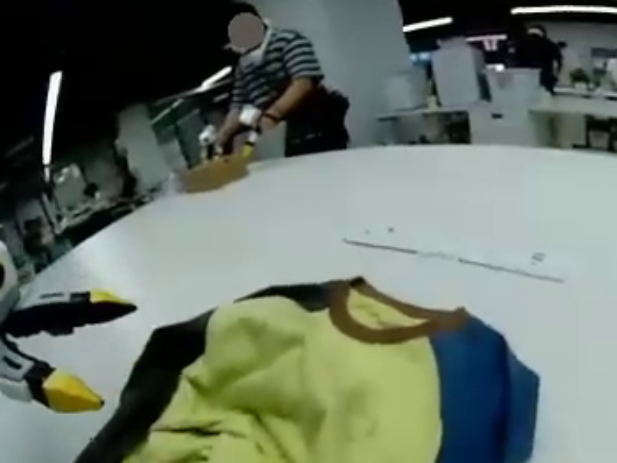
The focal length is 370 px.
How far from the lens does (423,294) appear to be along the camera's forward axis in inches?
13.33

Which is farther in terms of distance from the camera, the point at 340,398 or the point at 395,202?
the point at 395,202

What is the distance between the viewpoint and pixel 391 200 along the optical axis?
62.9cm

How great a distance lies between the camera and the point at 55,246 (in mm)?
4176

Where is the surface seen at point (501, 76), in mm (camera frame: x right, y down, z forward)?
(1093, -1022, 1953)

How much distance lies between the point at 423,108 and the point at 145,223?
1.94 metres

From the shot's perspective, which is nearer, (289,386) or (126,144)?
(289,386)

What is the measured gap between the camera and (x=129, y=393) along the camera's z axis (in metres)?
0.26

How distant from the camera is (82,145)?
188.66 inches

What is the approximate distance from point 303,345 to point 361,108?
2730 millimetres

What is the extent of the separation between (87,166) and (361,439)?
586.4cm

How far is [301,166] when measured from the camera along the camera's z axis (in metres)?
1.23

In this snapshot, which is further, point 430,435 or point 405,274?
point 405,274

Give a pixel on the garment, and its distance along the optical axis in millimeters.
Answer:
(312, 440), 184 millimeters

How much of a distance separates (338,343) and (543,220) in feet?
1.07

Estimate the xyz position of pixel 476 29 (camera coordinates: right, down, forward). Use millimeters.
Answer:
(2130, -3033, 4398)

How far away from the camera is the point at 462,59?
2.06 metres

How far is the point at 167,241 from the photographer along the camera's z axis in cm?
87.1
